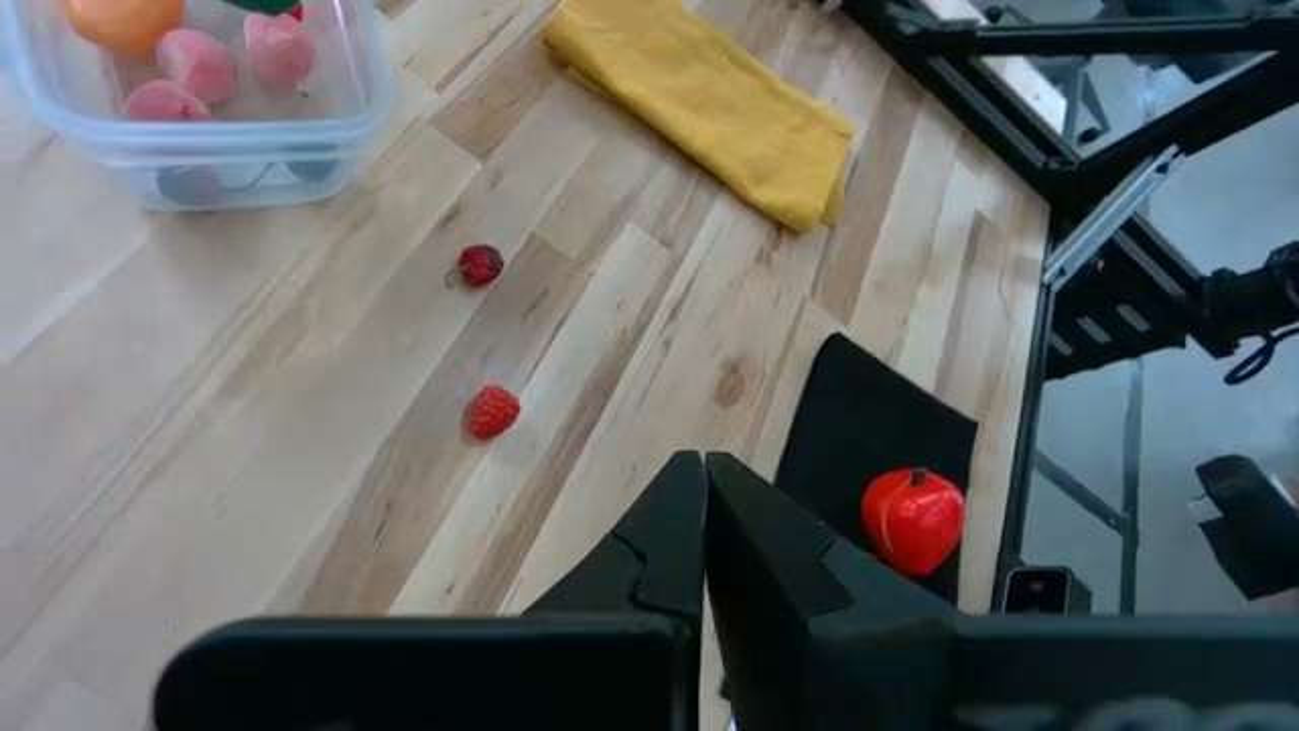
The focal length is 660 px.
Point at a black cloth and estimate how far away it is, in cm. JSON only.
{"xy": [877, 427], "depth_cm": 44.7}
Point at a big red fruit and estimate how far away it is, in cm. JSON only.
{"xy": [914, 504], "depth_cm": 39.3}
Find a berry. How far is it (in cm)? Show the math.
Position in the image: (494, 407)
Endpoints: (470, 432), (511, 392)
Size in pixels = √((511 - 470)² + (432 - 392)²) = 57 px
Real size ≈ 2.8 cm
Distance from the camera = focal length · real size / size in pixels = 660 · 2.8 / 57 = 32.4 cm
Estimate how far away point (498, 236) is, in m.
0.373
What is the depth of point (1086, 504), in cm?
203.7
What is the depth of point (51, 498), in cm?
25.0
